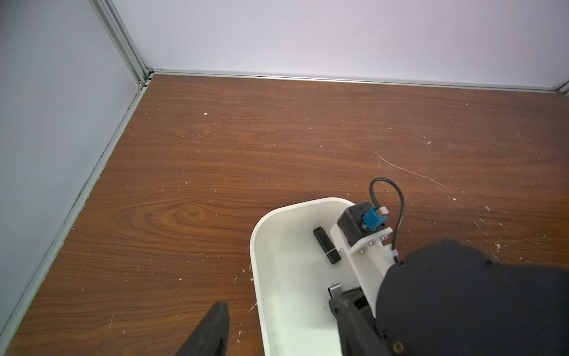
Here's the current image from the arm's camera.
lens-to-point (488, 23) distance: 468mm
lens-to-point (450, 102) distance: 533mm
lens-to-point (368, 115) distance: 484mm
lens-to-point (230, 332) distance: 246mm
lens-to-point (64, 309) distance: 253mm
lens-to-point (470, 66) distance: 539mm
depth of point (139, 287): 269mm
